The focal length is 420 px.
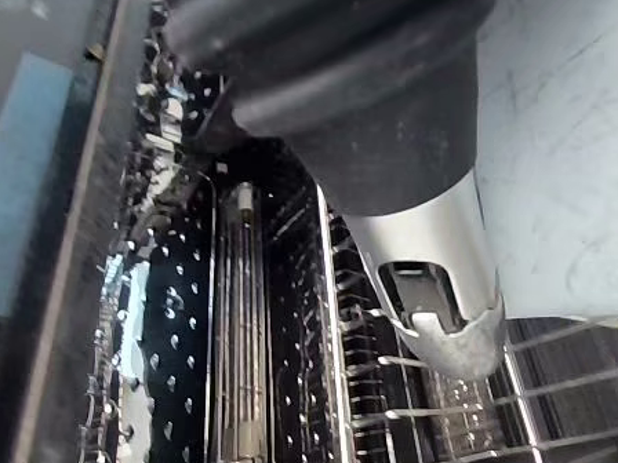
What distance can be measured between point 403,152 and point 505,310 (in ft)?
0.143

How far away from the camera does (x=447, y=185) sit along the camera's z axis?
0.216ft

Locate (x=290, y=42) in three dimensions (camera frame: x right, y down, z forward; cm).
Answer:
(-0.2, -2.4, 5.3)

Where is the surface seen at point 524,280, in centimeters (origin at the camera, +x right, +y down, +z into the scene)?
(4.1, 0.9, 7.6)

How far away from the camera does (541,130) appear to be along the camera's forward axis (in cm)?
6.9

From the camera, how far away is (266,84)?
0.193 feet

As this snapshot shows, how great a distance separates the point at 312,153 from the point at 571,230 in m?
0.048

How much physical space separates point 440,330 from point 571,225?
0.099 feet

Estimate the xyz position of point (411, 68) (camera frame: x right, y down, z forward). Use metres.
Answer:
(0.013, -0.021, 0.053)

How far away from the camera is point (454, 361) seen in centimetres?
8.4

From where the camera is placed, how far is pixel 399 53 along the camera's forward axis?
0.170 feet

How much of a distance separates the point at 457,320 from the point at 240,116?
2.07 inches

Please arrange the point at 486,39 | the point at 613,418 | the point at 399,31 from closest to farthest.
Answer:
the point at 399,31, the point at 486,39, the point at 613,418

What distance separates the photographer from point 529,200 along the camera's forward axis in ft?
0.241

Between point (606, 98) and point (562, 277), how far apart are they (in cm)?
3.1

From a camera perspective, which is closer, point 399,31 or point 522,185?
point 399,31

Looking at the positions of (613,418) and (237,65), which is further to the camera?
(613,418)

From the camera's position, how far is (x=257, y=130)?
0.212 ft

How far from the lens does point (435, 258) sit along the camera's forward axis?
0.068 meters

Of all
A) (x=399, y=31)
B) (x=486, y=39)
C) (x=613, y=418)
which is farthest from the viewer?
(x=613, y=418)

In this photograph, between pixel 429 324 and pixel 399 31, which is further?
pixel 429 324

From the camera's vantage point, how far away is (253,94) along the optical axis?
61 millimetres

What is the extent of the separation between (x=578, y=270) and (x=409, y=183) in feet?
0.119
